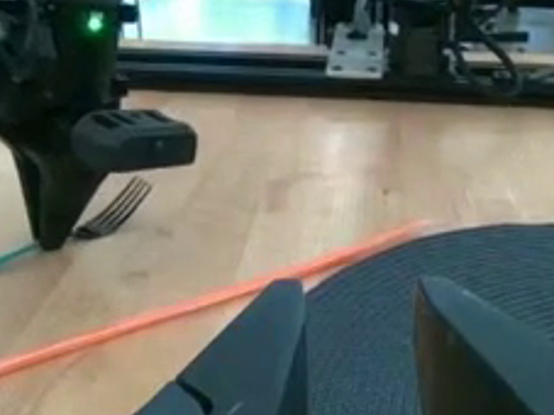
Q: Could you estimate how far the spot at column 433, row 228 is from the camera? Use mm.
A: 494 millimeters
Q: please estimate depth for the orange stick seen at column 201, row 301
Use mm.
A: 417 millimeters
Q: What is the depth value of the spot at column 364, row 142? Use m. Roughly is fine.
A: 0.62 meters
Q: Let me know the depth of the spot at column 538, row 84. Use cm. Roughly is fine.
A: 69 centimeters
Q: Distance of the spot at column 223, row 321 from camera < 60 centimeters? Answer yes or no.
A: yes
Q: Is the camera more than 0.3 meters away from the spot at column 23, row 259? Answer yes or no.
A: yes
